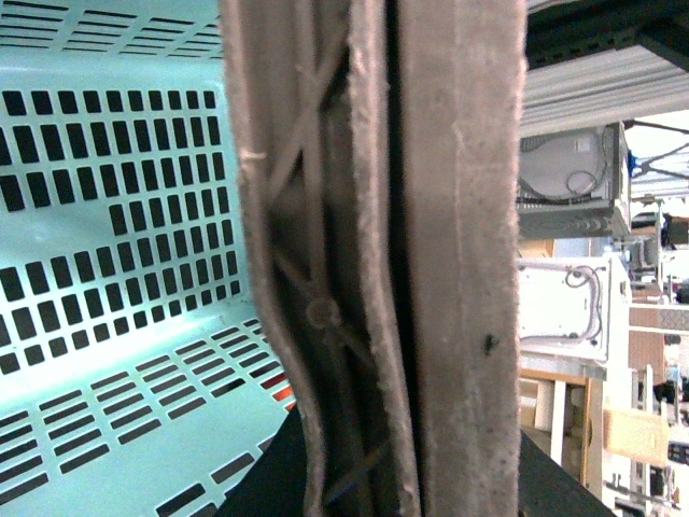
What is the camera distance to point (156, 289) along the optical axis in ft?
0.582

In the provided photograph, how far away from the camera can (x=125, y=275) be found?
0.168 m

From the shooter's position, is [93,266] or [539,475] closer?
[539,475]

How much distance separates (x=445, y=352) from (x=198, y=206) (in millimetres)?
156

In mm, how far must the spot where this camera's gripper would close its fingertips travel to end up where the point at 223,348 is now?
100

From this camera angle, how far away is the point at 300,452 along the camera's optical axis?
6.4 centimetres

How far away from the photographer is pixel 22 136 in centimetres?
14.0

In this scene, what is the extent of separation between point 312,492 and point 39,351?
15.6 centimetres

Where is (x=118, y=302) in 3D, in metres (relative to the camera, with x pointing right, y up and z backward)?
(-0.089, -0.015, -0.169)

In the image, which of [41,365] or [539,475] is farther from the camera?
[41,365]

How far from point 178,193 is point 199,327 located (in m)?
0.060

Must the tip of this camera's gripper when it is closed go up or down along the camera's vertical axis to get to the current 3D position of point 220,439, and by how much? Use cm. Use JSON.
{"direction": "down", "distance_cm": 3.8}

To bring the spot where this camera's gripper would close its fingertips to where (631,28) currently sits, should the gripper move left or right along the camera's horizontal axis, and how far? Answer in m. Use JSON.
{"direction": "right", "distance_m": 0.380}

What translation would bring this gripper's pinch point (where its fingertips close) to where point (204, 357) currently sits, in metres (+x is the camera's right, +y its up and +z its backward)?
(-0.067, -0.017, -0.075)

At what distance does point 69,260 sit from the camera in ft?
0.505

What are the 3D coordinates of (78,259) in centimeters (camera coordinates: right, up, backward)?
(-9.7, 0.2, -15.6)

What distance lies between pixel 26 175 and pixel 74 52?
4.5 cm

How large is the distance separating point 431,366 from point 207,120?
0.163 m

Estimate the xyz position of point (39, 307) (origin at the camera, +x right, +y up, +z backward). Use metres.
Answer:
(-0.110, -0.016, -0.154)

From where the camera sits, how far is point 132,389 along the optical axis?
0.554 ft

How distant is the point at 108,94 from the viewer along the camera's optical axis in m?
0.155

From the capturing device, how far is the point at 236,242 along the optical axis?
20.0 cm

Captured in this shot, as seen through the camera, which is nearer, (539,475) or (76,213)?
(539,475)

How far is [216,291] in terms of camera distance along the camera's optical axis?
7.73 inches

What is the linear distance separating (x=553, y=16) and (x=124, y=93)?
26.81 inches
